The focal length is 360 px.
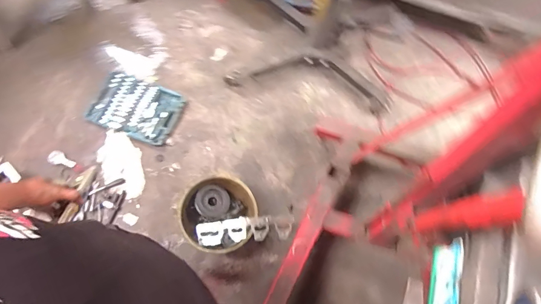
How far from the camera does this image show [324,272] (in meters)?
1.582

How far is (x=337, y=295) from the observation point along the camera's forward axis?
1.548 meters

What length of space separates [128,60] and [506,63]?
6.229ft

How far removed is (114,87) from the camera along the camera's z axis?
67.64 inches

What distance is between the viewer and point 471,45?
1878 mm

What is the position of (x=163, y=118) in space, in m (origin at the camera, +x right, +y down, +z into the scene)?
(-0.497, -0.155, 1.673)

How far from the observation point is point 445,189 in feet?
3.146

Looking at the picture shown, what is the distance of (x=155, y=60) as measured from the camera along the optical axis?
1.834m

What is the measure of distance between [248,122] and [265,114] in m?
0.092

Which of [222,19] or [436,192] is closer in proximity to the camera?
[436,192]

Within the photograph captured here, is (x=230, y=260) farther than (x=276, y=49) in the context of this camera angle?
No

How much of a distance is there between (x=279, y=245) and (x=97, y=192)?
80.9cm

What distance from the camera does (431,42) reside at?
1867mm

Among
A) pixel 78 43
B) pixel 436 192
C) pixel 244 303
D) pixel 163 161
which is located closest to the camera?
pixel 436 192

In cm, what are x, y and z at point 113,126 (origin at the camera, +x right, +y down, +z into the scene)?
(-72.1, -11.5, 165.9)

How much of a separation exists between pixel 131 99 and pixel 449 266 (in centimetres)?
146.6

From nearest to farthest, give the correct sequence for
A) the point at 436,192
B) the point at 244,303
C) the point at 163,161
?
the point at 436,192 → the point at 244,303 → the point at 163,161

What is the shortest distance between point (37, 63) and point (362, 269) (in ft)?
5.881

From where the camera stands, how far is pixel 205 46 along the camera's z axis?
1.851 metres

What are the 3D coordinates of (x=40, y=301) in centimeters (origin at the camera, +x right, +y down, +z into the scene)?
(-14.9, 9.7, 23.4)

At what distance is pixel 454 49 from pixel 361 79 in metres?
0.582

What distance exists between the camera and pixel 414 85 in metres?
1.989
